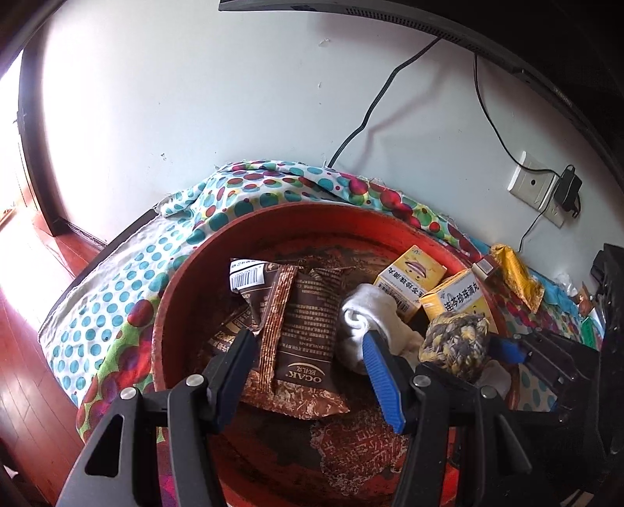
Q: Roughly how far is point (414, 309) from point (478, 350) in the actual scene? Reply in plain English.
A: About 3.5 in.
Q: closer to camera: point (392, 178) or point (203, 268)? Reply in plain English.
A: Should be point (203, 268).
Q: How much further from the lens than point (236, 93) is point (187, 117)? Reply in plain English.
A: Just about 2.0 in.
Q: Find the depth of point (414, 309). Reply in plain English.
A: Close to 7.9 in.
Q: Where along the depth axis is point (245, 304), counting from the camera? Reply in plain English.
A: 7.6 in.
